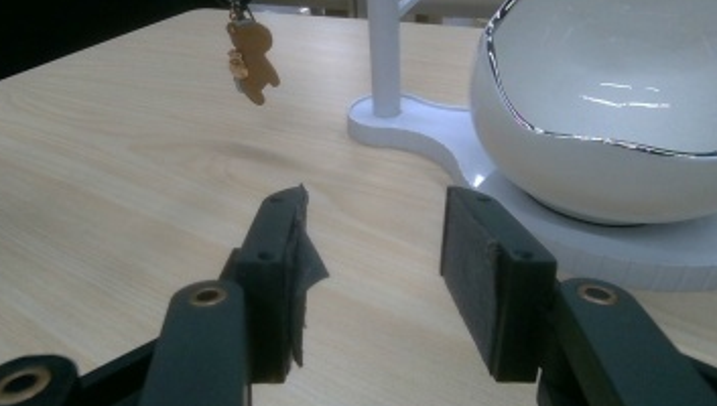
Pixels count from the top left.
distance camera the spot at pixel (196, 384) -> 0.051 meters
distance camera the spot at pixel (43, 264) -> 0.230 meters
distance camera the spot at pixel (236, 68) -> 0.272 meters
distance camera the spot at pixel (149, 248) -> 0.236 meters
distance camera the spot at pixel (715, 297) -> 0.193 meters
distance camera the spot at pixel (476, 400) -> 0.163 meters
